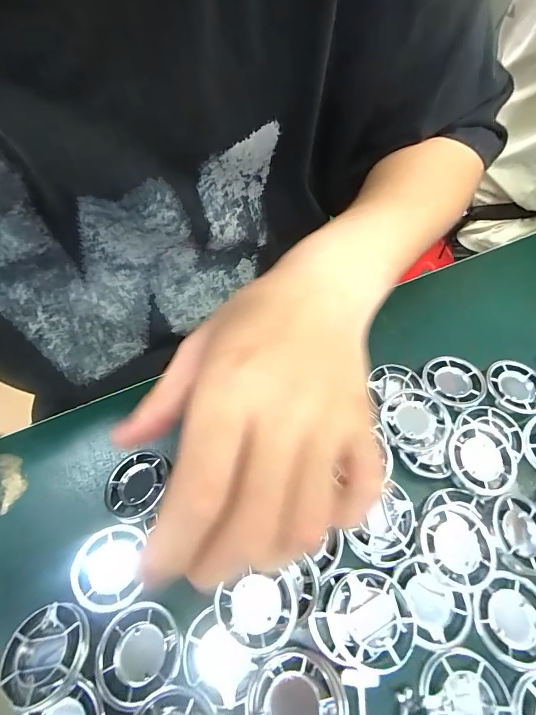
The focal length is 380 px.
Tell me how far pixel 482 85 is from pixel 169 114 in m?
0.214

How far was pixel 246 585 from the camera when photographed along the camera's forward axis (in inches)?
7.11

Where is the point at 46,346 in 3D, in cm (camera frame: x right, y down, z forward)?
(-16.6, -0.8, 28.2)

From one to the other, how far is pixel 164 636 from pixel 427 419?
0.591 feet

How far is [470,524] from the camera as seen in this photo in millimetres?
200

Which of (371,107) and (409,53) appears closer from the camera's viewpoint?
(409,53)

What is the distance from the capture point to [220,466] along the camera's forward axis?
12.2 cm

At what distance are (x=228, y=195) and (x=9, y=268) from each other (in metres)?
0.151

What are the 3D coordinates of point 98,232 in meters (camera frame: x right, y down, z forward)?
(-0.113, -0.084, 0.252)

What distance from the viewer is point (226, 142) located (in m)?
0.231

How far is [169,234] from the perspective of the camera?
0.255 m

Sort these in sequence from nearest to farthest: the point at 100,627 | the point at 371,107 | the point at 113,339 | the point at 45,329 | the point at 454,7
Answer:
the point at 100,627
the point at 454,7
the point at 371,107
the point at 45,329
the point at 113,339

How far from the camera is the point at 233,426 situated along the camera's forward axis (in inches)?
5.04

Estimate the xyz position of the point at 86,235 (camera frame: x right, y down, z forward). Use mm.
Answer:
(-121, -81, 251)

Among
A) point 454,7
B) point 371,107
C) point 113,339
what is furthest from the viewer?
point 113,339

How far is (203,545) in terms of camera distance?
117 mm

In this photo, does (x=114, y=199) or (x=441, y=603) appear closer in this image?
(x=441, y=603)

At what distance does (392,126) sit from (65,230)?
0.230 meters

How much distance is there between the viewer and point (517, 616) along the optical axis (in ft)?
0.611

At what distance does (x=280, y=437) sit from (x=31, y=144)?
0.182 metres

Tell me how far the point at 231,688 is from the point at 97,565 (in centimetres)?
8.5

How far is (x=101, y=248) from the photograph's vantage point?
0.867 ft

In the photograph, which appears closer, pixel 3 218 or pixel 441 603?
pixel 441 603
